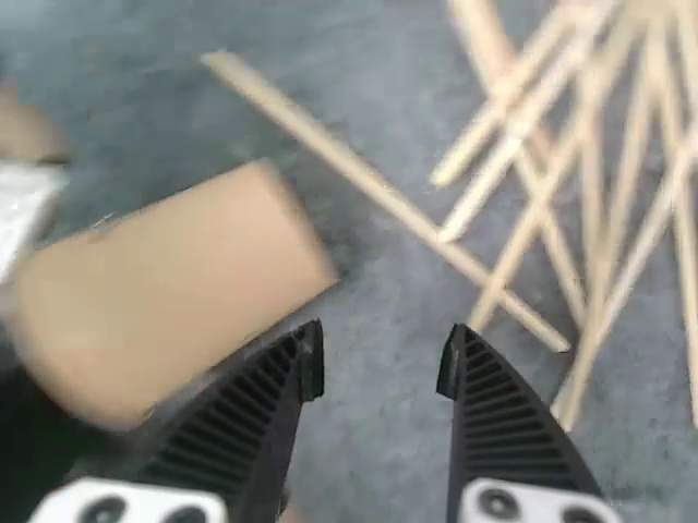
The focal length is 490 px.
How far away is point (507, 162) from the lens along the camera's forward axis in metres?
0.205

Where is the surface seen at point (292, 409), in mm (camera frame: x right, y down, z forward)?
(-15, 34, 114)

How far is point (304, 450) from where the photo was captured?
0.236 m

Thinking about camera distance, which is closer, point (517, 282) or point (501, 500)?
point (501, 500)

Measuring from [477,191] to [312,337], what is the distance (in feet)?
0.370

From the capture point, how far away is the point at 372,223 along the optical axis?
8.21 inches

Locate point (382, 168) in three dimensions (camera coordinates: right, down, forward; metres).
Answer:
(0.010, -0.039, 0.202)

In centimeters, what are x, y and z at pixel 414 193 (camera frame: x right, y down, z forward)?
(2.4, -2.9, 20.6)

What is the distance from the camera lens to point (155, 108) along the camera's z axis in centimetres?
19.1

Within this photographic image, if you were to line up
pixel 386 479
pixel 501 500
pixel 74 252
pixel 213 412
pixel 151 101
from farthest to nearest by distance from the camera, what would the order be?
1. pixel 386 479
2. pixel 151 101
3. pixel 74 252
4. pixel 213 412
5. pixel 501 500

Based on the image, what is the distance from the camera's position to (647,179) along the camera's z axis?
211mm

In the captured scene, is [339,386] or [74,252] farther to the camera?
[339,386]

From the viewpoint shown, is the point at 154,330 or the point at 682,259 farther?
the point at 682,259

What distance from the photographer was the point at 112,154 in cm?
19.4

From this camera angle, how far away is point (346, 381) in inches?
8.98

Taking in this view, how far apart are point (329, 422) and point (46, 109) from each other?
0.580ft

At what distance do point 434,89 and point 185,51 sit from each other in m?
0.097

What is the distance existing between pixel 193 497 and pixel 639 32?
0.730ft

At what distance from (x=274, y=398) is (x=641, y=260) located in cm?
18.7

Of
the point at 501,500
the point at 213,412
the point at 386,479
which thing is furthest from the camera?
the point at 386,479

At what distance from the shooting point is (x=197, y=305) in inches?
6.17

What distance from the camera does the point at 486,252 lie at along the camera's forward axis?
215 millimetres

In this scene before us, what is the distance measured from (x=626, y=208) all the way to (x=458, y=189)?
75 millimetres
